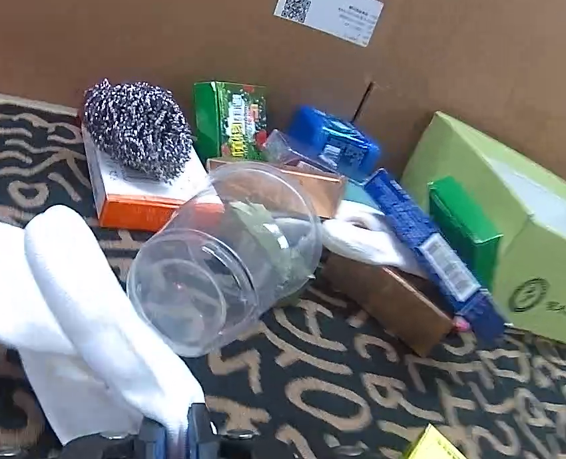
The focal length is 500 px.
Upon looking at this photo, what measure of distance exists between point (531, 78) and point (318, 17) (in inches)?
8.86

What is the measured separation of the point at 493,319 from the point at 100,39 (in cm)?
31.4

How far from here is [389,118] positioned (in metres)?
0.421

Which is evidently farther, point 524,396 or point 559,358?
point 559,358

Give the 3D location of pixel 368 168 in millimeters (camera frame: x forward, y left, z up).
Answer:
(382, -68, 48)

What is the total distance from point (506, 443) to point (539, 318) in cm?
14.4

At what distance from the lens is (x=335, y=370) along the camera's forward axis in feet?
0.757

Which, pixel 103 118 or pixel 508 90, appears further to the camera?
pixel 508 90

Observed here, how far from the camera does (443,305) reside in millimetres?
265

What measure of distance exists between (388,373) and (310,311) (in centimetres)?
5.3

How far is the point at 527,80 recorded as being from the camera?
42.5cm

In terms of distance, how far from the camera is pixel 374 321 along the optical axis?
0.915 ft

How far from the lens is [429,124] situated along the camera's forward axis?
0.432m

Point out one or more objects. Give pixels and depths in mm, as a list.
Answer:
- open lime-green cardboard box (543, 237): 302 mm

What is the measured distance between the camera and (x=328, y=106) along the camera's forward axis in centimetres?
40.3

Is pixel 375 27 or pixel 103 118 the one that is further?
pixel 375 27

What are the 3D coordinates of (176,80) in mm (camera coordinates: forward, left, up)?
(360, 76, 115)

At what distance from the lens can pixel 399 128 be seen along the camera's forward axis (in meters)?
0.429
